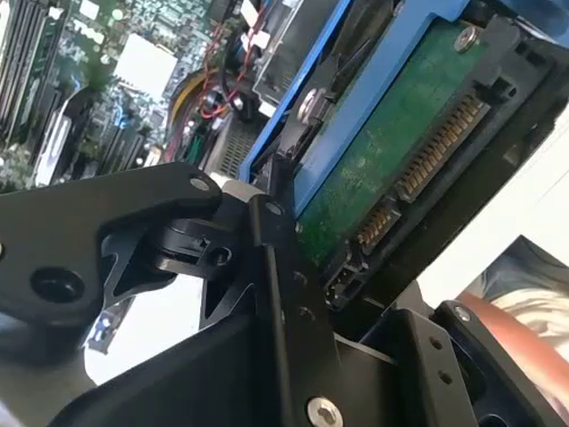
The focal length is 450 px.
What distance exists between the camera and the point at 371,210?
106mm

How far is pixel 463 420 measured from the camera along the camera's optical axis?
78 millimetres

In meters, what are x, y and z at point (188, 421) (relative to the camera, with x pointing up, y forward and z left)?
(-0.029, 0.062, 0.013)

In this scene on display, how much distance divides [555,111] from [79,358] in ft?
0.311

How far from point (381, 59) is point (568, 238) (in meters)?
0.652

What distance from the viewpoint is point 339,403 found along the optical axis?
68 millimetres

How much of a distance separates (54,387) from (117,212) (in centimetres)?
3.4

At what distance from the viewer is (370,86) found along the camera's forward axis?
4.93 inches

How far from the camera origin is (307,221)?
0.427 ft

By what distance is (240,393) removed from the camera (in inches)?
2.77

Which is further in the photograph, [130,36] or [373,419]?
[130,36]

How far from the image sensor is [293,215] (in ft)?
0.400

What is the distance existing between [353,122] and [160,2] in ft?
1.060

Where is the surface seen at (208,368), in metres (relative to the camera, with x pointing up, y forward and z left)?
(-0.025, 0.072, 0.012)

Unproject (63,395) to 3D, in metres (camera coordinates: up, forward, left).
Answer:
(-0.026, 0.064, 0.031)

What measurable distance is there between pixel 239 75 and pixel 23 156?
24.2 centimetres

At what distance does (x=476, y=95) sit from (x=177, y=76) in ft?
1.190

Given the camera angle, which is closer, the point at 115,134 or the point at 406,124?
the point at 406,124

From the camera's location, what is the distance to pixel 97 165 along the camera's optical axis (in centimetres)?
46.0

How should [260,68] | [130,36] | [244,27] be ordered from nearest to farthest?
[260,68] < [244,27] < [130,36]

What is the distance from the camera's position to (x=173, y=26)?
39.1 cm

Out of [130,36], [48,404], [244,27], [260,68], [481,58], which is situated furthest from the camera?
[130,36]
